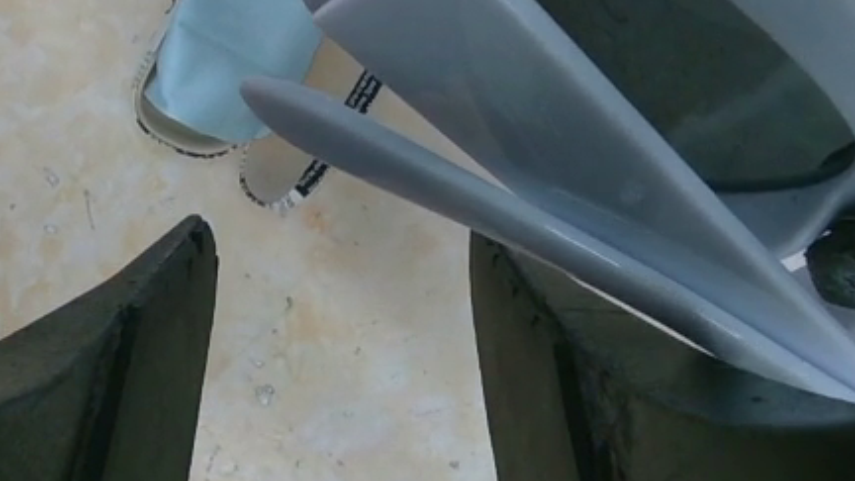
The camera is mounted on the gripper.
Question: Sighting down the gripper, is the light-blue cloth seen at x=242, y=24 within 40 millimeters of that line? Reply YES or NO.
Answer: NO

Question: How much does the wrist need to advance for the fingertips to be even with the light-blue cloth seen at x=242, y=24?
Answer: Close to 0.166 meters.

